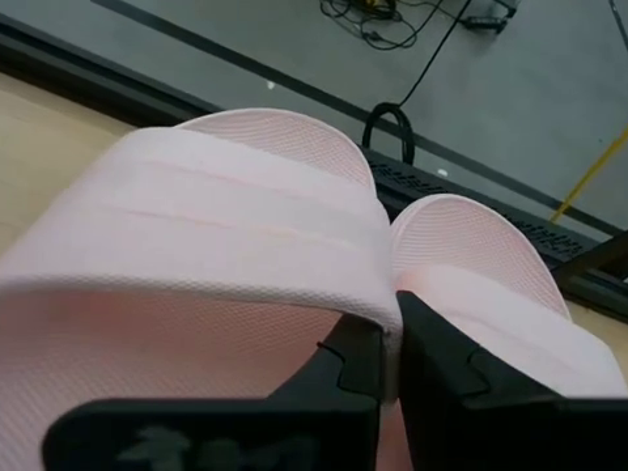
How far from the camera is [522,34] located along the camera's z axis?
2.437m

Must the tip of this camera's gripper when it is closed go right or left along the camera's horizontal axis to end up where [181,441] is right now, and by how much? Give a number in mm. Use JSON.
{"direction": "left", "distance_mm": 29}

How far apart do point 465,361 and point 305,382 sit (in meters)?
0.026

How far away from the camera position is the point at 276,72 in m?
1.565

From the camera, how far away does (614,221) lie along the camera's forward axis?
1836 millimetres

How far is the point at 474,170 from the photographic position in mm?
1665

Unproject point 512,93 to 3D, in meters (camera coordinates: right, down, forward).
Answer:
(1.000, -0.716, 2.063)

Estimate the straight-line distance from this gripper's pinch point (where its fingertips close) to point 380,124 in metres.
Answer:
1.521

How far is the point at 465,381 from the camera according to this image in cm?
6.0

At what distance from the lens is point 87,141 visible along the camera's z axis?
21.5 cm

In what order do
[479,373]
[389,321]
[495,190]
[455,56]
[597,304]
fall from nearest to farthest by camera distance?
[479,373], [389,321], [597,304], [495,190], [455,56]

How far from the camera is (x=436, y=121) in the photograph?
5.735 feet

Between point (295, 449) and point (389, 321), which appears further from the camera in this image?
point (389, 321)

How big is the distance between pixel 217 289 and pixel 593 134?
2601mm

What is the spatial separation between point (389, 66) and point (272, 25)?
517 millimetres

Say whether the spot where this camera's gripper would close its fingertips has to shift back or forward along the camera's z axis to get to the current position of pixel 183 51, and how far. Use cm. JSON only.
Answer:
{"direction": "forward", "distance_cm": 135.7}

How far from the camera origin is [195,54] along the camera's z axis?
1.476 metres

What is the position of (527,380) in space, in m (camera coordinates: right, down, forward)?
(0.032, 0.021, 0.060)

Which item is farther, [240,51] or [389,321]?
[240,51]

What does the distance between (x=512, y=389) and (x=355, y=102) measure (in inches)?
65.77

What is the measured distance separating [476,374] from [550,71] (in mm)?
2790

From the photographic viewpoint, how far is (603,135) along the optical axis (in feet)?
7.143

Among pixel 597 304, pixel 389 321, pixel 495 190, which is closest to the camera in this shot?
pixel 389 321

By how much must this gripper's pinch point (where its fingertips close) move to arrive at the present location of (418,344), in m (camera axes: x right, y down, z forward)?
(0.001, 0.001, -0.033)

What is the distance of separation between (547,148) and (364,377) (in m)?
2.217

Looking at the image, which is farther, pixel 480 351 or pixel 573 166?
pixel 573 166

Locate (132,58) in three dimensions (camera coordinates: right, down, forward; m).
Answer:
(-0.572, -0.562, 1.378)
